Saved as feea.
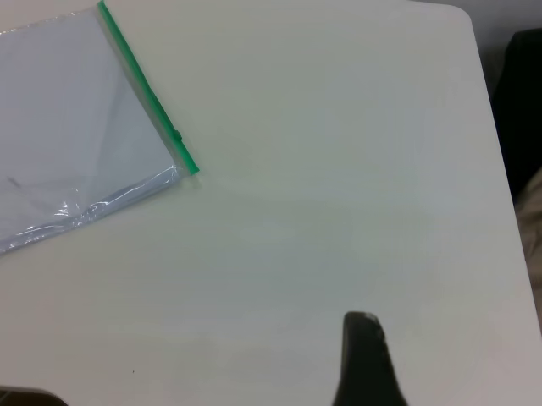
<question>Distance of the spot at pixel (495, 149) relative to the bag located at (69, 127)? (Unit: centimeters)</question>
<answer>49 cm.</answer>
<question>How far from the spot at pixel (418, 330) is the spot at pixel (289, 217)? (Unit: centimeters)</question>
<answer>17 cm.</answer>
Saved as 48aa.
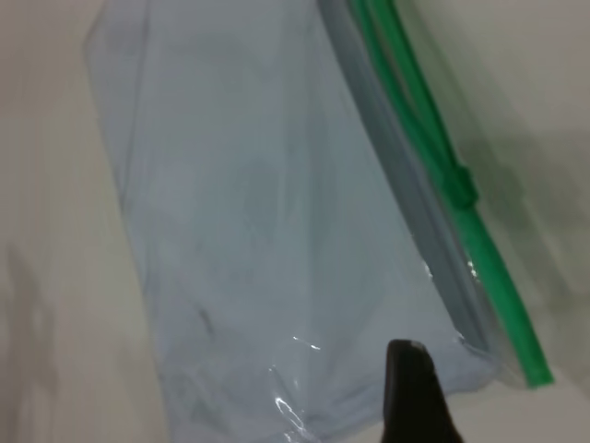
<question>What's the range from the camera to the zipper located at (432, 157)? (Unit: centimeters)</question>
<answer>18 cm.</answer>
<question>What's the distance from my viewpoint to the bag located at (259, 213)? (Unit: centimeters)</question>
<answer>27 cm.</answer>
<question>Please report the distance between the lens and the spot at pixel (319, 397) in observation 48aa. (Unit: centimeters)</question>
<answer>24 cm.</answer>
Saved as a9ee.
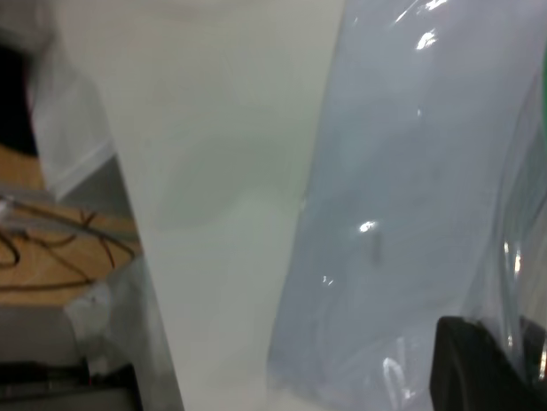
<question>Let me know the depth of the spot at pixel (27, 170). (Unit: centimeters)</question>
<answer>163 cm.</answer>
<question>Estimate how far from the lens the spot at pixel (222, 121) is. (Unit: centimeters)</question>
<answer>35 cm.</answer>
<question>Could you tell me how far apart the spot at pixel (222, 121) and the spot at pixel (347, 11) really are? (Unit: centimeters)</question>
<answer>10 cm.</answer>
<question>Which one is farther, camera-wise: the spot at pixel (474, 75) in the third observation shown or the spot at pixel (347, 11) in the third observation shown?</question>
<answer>The spot at pixel (347, 11) in the third observation shown.</answer>
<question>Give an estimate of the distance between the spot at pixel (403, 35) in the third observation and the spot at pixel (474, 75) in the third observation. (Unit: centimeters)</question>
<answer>5 cm.</answer>
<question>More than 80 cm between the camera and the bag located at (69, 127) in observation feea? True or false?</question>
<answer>False.</answer>
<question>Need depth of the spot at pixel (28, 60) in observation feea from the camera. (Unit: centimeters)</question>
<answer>62 cm.</answer>
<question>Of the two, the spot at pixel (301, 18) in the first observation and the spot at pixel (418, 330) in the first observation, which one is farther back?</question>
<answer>The spot at pixel (301, 18) in the first observation.</answer>
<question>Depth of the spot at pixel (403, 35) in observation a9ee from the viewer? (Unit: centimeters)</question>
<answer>27 cm.</answer>
